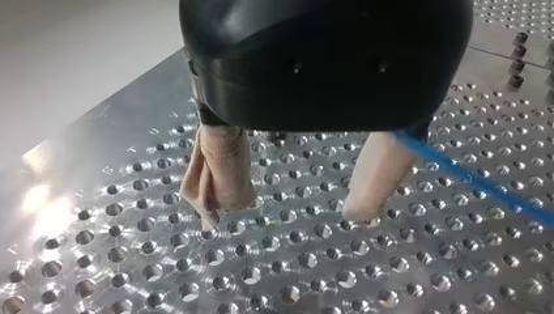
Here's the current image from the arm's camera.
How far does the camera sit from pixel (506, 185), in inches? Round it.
9

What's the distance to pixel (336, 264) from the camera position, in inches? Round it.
8

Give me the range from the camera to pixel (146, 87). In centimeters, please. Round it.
29

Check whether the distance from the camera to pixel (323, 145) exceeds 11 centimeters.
yes

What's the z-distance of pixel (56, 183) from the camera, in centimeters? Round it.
22

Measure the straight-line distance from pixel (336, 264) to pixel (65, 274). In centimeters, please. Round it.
12

